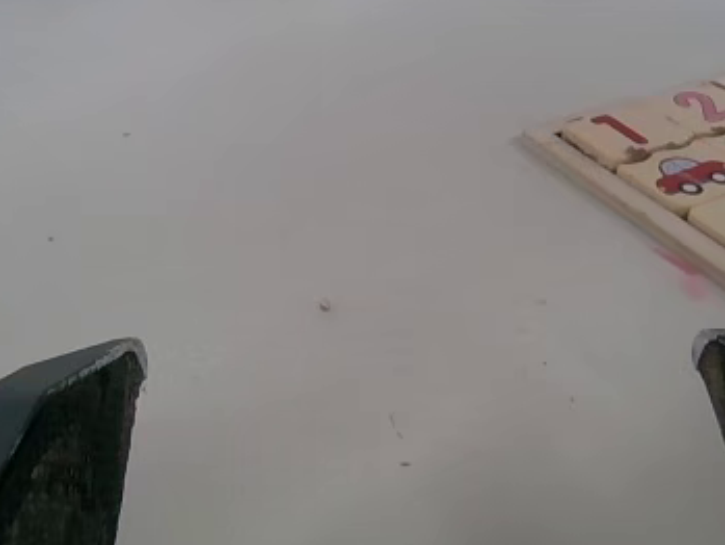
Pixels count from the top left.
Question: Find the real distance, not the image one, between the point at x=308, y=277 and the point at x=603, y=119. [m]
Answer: 0.124 meters

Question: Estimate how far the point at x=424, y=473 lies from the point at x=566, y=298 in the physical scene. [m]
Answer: 0.068 meters

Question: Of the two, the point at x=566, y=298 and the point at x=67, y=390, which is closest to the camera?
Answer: The point at x=67, y=390

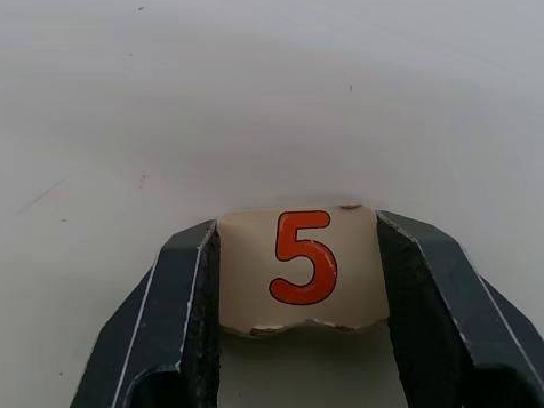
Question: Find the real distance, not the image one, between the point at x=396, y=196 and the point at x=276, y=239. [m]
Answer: 0.033 meters

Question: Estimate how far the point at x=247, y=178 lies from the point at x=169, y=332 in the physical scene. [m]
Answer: 0.055 meters

